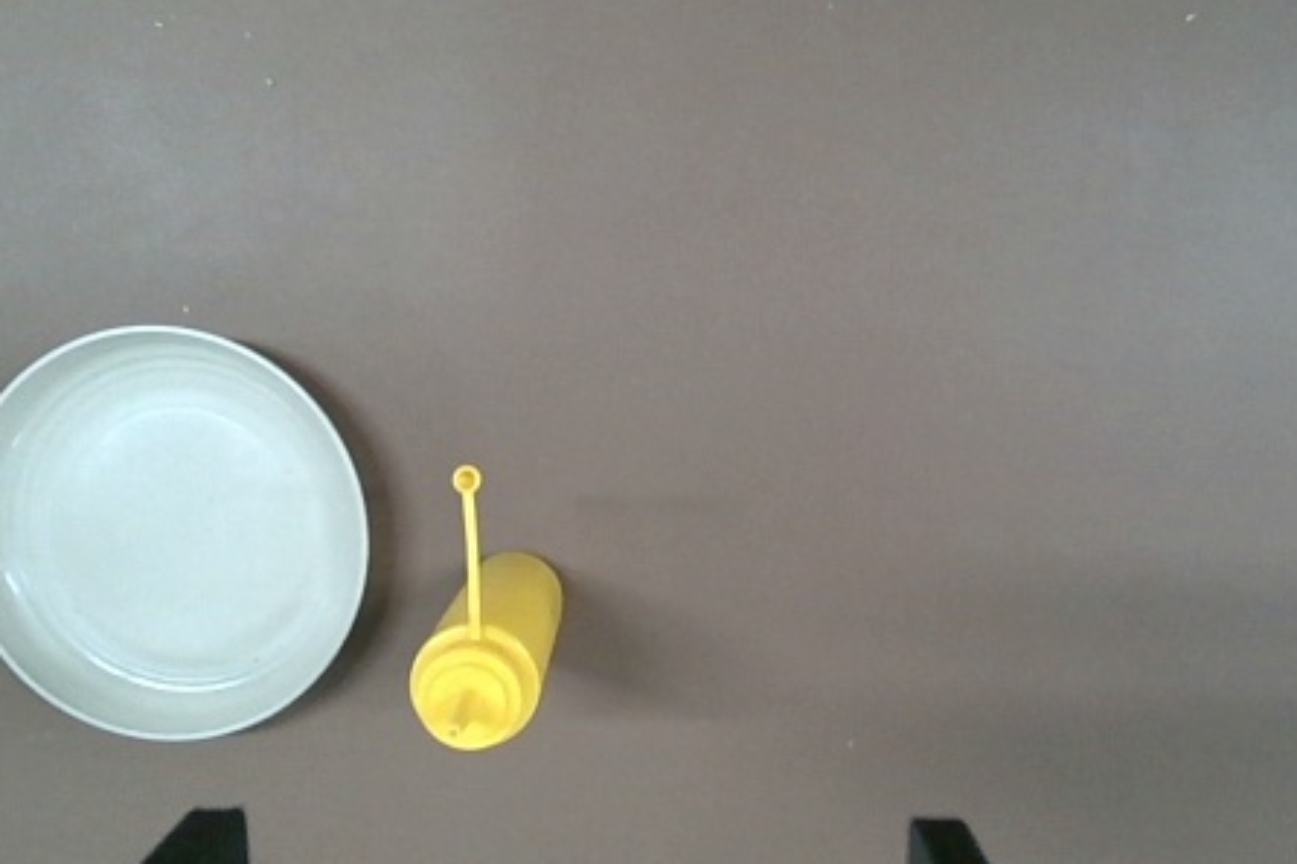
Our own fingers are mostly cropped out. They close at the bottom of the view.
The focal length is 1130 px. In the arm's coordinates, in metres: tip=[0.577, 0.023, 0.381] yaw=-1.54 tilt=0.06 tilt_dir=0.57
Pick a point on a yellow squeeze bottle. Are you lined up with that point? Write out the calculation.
Yellow squeeze bottle: at (475, 682)
Going straight down, the gripper lands at: (656, 503)
Offset right in the image ~ -0.061 m
Offset up in the image ~ -0.044 m
Image right, in the arm's axes = (cos(yaw), sin(yaw)) = (cos(-1.54), sin(-1.54)) = (0.031, -1.000)
Image up, in the arm's axes = (-sin(yaw), cos(yaw)) = (1.000, 0.031)
Move = offset right * image right + offset up * image up = -0.061 * (0.031, -1.000) + (-0.044) * (1.000, 0.031) = (-0.046, 0.060) m
Goal = tip + move = (0.577, 0.023) + (-0.046, 0.060) = (0.531, 0.083) m
Distance to move = sqrt((-0.046)**2 + 0.060**2) = 0.076 m
Lined up (within 0.02 m)? 0.076 >= 0.02, so no
